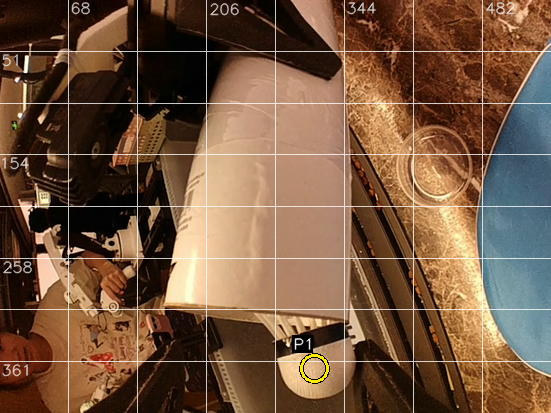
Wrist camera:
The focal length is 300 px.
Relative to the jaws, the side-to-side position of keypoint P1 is 0.014 metres to the right.
